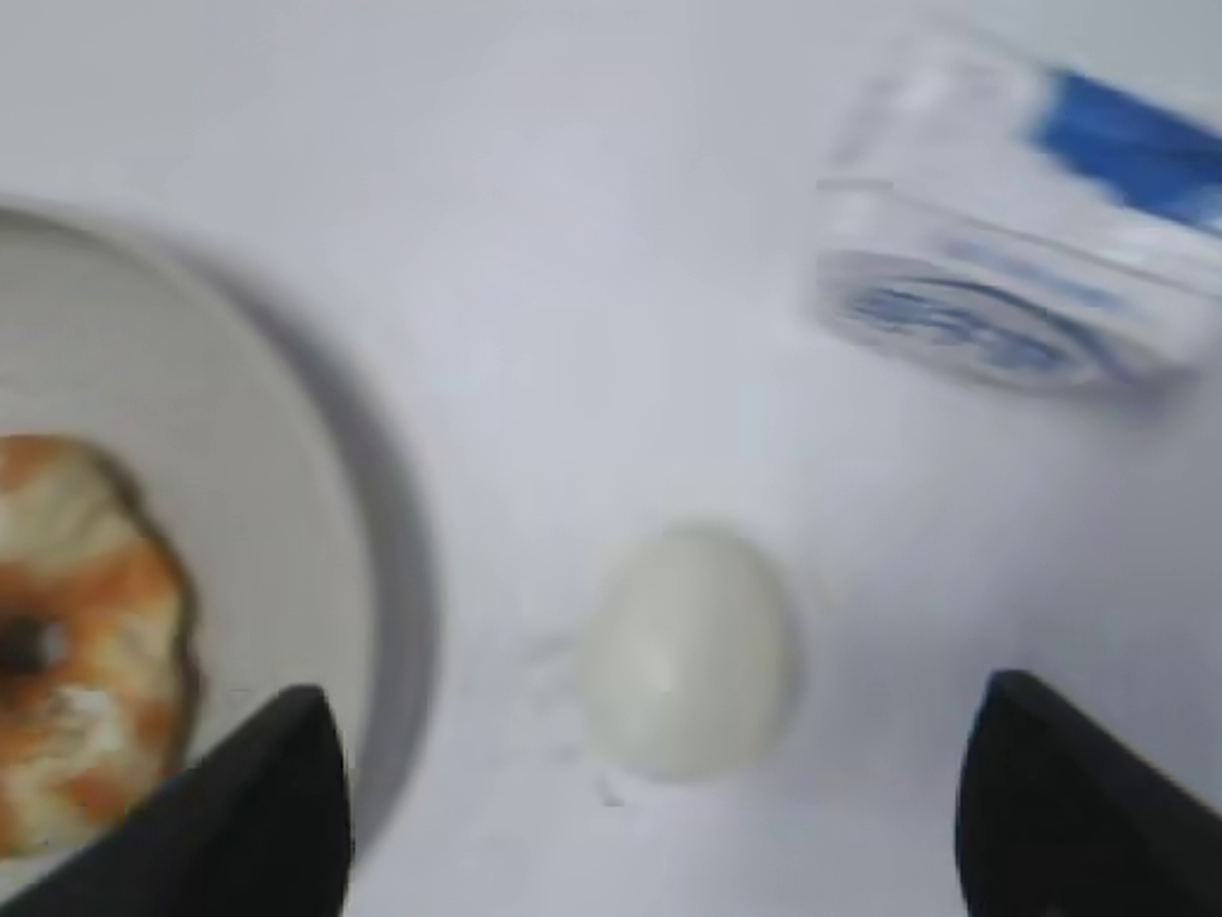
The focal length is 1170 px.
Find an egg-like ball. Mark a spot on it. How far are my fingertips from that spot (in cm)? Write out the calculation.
Where the fingertips would meet: pixel (656, 779), depth ≈ 12.1 cm
Egg-like ball: pixel (692, 651), depth ≈ 30.6 cm
Ahead = object depth - fingertip depth = 30.6 - 12.1 = 18.5 cm
Right of the fingertips ≈ 0.8 cm
Down from the fingertips ≈ 0.6 cm
Total distance = √(ahead² + right² + down²) = √(18.5² + 0.8² + 0.6²) = 18.5 cm
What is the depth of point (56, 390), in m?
0.32
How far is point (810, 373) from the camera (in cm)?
29.4
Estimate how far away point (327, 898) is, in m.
0.12
